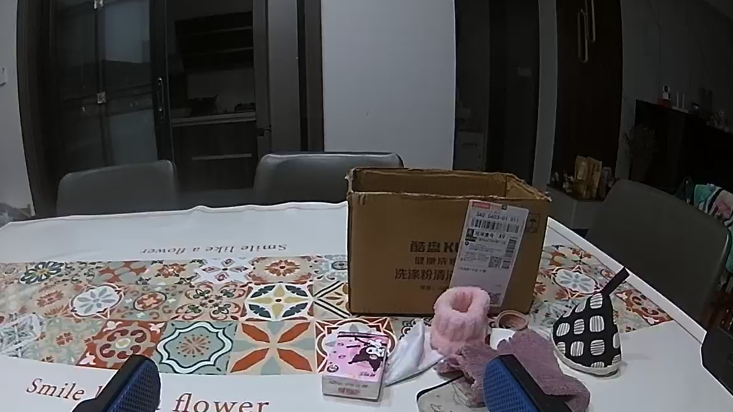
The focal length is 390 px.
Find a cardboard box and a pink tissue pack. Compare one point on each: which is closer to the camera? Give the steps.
Cardboard box: pixel (406, 216), depth ≈ 41.2 cm
Pink tissue pack: pixel (356, 363), depth ≈ 34.5 cm
Compare the depths: 34.5 < 41.2
Closer: pink tissue pack
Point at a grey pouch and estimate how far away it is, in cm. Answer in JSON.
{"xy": [445, 407], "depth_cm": 30.3}
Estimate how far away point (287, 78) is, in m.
1.667
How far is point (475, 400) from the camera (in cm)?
29.5
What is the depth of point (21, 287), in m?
0.532
